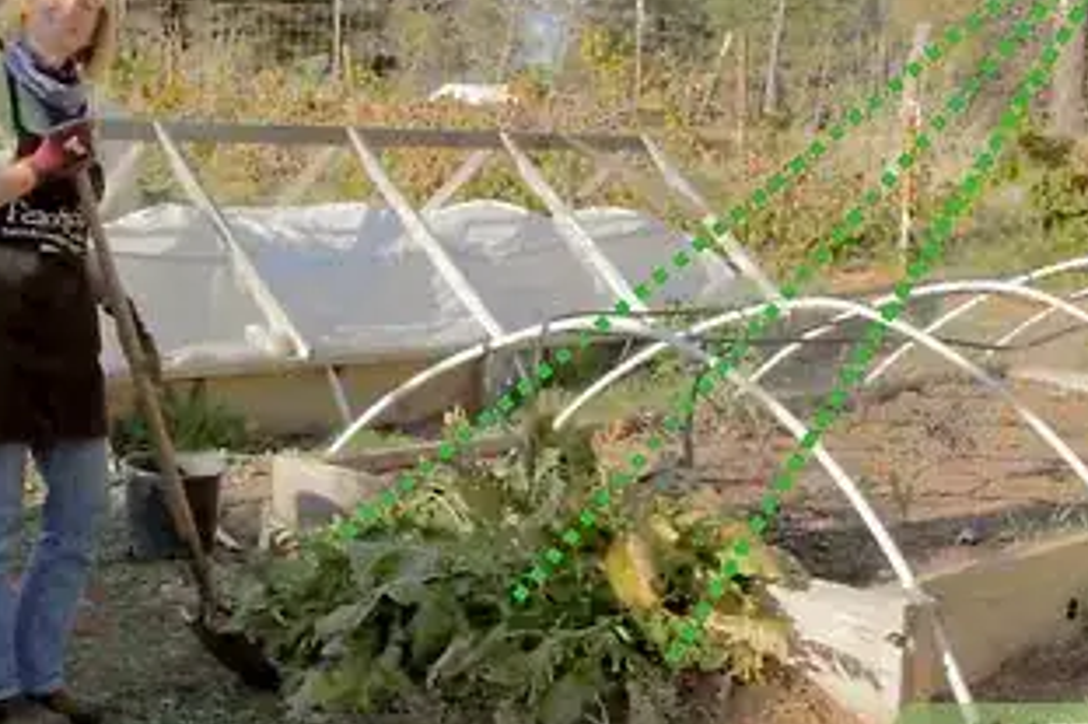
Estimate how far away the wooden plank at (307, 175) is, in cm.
786.1
